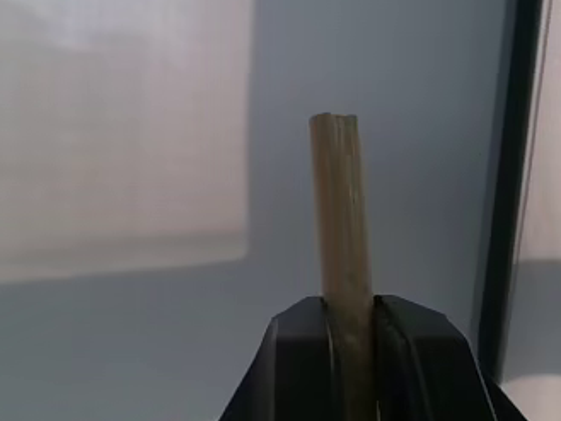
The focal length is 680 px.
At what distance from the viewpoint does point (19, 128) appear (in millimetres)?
610

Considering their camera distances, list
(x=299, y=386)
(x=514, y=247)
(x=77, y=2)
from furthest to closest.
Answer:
(x=514, y=247), (x=77, y=2), (x=299, y=386)

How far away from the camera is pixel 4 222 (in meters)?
0.619

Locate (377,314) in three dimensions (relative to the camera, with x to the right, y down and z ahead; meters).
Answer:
(0.014, 0.015, 0.093)

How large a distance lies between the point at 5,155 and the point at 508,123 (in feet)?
1.833

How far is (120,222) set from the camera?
0.660 meters

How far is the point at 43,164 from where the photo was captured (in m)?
0.625

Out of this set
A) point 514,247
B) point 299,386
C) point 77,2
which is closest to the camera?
point 299,386

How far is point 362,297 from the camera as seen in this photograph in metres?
0.096

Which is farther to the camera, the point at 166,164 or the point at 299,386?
the point at 166,164

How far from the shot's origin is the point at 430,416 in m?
0.066

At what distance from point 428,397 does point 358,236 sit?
0.120 feet

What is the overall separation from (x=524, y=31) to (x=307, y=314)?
790 mm

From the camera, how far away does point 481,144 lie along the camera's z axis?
32.01 inches

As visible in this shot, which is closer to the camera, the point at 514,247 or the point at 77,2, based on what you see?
the point at 77,2

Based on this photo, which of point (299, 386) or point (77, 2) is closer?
point (299, 386)

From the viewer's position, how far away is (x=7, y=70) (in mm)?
582

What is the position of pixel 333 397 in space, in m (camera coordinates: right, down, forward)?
(0.005, 0.019, 0.068)

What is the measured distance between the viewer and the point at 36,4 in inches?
22.90

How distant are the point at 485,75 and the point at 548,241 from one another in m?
0.228

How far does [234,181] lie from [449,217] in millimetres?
277

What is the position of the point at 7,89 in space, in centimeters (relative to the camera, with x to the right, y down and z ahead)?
(-23.3, -10.3, 58.8)

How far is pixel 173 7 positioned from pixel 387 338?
592mm
